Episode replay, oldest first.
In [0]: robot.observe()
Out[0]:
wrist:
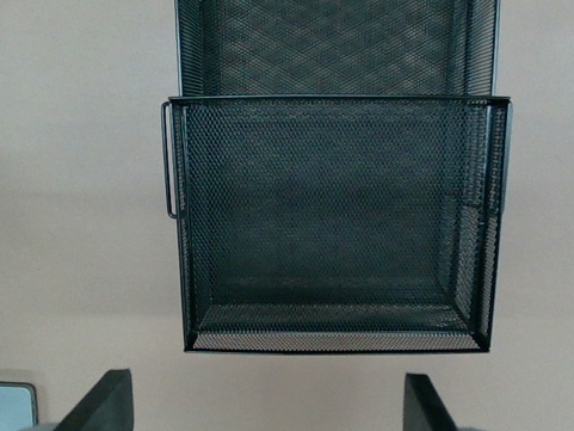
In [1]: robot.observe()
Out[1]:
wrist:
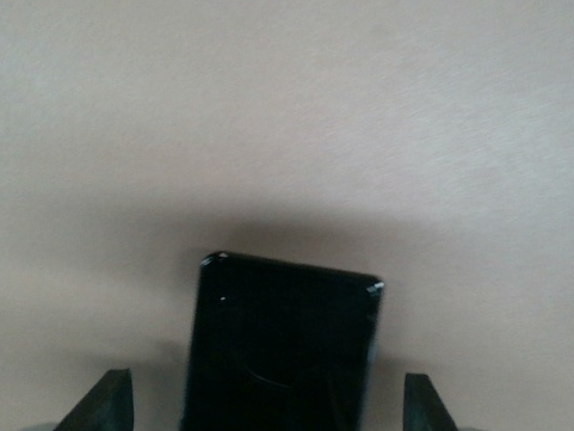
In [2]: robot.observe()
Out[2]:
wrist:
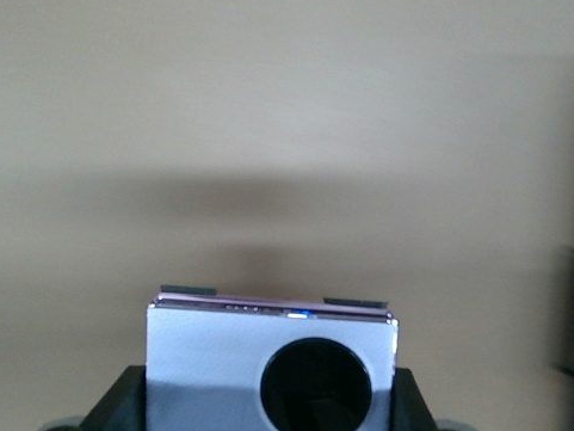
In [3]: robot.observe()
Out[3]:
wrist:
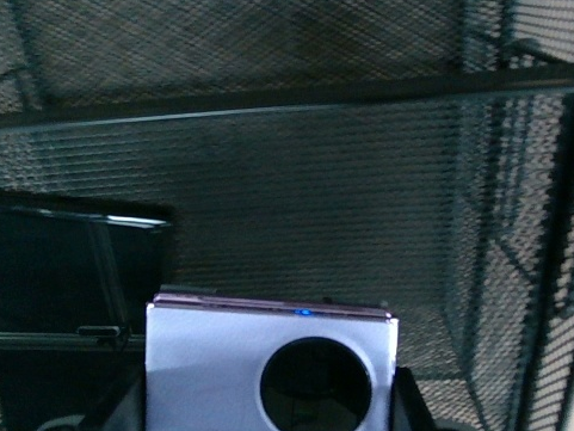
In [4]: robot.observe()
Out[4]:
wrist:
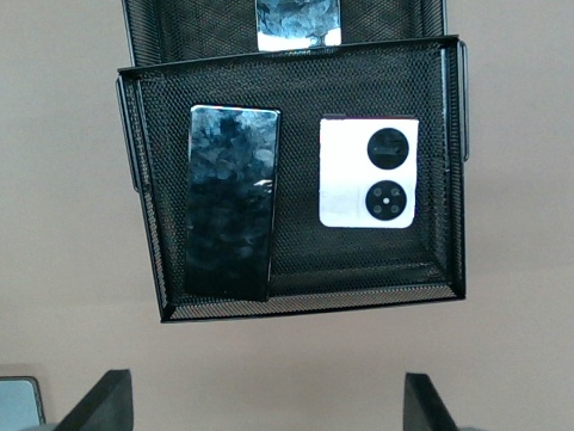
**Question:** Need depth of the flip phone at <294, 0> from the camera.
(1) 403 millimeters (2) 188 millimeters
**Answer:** (1) 403 millimeters

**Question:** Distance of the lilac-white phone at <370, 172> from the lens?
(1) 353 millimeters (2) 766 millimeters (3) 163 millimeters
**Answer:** (1) 353 millimeters

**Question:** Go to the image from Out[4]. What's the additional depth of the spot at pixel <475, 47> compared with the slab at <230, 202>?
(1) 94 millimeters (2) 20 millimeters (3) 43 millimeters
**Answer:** (1) 94 millimeters

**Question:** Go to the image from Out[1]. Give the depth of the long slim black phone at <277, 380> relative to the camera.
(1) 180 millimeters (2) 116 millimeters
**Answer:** (1) 180 millimeters

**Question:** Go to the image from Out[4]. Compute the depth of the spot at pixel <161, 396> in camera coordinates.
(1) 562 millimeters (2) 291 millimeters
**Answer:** (1) 562 millimeters

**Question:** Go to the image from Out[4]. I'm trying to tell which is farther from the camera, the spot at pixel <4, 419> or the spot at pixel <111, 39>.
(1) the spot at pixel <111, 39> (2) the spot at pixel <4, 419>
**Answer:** (2) the spot at pixel <4, 419>

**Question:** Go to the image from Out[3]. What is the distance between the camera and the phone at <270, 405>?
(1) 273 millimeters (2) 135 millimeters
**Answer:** (2) 135 millimeters

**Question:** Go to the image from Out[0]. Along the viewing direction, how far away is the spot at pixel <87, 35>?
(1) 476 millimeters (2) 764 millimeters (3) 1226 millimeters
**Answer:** (1) 476 millimeters

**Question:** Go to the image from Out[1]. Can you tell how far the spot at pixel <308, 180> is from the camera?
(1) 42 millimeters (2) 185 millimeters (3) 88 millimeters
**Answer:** (2) 185 millimeters

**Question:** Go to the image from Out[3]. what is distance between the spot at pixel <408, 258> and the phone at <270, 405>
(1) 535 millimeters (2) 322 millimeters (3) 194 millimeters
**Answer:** (3) 194 millimeters

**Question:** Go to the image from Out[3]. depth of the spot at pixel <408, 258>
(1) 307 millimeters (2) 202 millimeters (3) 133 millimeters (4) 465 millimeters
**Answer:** (1) 307 millimeters

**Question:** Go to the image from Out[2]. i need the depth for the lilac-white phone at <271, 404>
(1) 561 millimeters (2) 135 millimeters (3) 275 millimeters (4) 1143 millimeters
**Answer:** (2) 135 millimeters

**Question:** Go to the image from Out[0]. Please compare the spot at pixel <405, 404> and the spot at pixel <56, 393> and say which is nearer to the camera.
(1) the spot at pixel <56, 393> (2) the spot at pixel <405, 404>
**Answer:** (2) the spot at pixel <405, 404>

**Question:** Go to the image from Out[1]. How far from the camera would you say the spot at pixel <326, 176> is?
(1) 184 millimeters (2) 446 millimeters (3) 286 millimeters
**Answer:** (1) 184 millimeters

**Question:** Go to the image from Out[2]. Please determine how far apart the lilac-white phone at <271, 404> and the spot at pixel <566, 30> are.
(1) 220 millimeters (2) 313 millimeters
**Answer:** (2) 313 millimeters

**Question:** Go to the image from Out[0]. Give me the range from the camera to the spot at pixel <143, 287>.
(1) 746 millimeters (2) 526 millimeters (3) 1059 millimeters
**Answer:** (2) 526 millimeters

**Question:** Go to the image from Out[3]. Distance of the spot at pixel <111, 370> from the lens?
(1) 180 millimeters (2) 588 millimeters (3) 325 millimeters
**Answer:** (1) 180 millimeters

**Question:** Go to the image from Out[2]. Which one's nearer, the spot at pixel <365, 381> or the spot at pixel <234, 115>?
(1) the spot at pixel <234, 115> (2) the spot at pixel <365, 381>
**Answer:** (2) the spot at pixel <365, 381>

